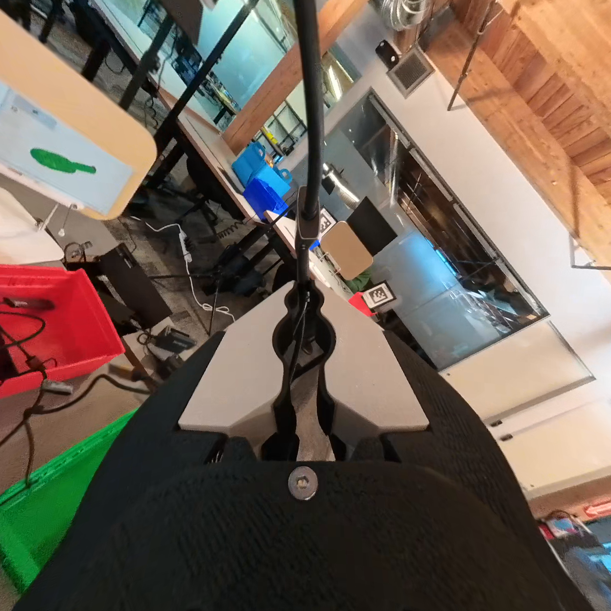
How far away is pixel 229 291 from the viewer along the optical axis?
2.439 metres

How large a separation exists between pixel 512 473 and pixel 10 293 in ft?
2.455

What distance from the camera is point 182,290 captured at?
1.972 metres

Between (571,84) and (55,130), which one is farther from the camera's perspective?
(571,84)

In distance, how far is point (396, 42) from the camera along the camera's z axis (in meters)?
3.098

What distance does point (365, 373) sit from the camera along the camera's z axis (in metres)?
0.079

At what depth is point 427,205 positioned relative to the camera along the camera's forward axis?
11.474ft

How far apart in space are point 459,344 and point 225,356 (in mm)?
4229

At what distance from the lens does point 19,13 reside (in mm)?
1502

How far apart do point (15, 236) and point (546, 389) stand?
4.948 metres

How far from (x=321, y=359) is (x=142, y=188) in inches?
87.18

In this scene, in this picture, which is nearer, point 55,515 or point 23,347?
point 55,515

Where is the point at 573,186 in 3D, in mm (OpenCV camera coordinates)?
(2977, -1320, 2846)

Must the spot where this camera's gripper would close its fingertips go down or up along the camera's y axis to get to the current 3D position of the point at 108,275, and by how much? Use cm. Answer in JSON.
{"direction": "up", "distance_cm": 7.1}

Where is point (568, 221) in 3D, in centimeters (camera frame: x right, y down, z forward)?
(299.4, -95.2, 292.2)

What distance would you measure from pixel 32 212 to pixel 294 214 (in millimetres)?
1700

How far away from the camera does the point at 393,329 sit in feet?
12.687

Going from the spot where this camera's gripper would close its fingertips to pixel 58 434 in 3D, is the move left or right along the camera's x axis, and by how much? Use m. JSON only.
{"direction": "left", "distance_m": 0.434}

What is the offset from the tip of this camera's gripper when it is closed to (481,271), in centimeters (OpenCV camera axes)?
(234.9, -43.7, 325.9)

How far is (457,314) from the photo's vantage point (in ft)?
11.776

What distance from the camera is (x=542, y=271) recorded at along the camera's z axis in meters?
3.162

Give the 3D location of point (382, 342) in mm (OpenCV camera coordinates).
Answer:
(27, 13, 90)

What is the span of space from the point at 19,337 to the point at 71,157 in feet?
1.202

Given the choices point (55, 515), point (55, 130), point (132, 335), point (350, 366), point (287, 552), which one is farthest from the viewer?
point (132, 335)

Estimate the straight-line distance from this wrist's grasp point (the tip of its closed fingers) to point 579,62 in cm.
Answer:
307.2

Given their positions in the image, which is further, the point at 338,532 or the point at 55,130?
the point at 55,130

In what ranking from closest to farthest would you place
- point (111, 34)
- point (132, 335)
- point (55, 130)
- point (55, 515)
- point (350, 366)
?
point (350, 366) < point (55, 515) < point (55, 130) < point (132, 335) < point (111, 34)
